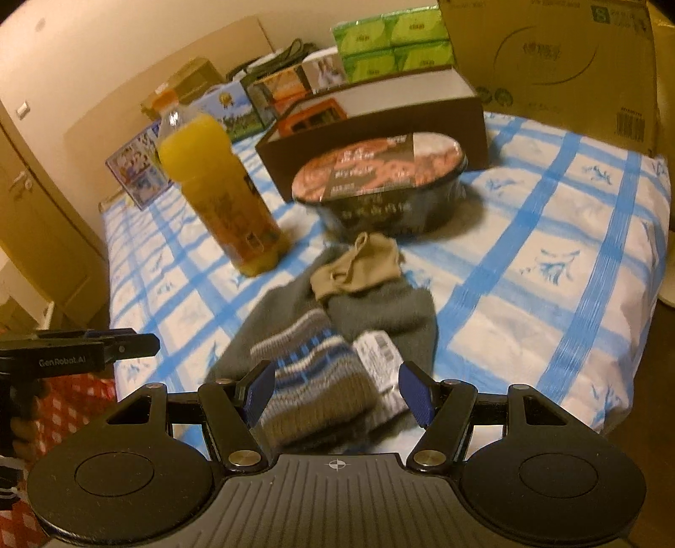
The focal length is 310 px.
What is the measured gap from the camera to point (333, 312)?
0.314 meters

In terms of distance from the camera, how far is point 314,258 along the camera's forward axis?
0.404m

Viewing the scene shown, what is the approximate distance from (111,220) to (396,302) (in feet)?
4.040

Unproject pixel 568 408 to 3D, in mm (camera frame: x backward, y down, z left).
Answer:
(-184, 91, -179)

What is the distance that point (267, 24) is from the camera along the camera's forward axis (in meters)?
1.370

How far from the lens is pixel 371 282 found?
319 mm

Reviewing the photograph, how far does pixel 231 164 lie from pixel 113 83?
164.4cm

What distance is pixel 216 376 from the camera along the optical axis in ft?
1.013

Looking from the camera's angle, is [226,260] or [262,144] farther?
[226,260]

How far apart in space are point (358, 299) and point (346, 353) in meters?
0.091

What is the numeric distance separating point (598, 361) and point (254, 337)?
13.45 inches

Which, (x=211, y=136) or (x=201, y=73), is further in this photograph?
(x=201, y=73)

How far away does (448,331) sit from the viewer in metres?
0.273

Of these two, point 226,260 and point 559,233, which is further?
point 226,260

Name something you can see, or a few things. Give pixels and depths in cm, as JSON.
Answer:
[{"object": "sealed noodle bowl", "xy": [379, 184], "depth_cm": 31.0}, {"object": "orange juice bottle", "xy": [219, 199], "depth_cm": 34.3}, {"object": "dark open box", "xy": [379, 114], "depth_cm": 37.2}, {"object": "grey cloth", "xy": [379, 312], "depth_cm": 29.1}]

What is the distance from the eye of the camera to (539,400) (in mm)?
74

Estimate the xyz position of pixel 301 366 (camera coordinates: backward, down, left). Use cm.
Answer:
(-25.3, 6.2, 2.9)

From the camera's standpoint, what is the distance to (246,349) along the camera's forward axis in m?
0.322
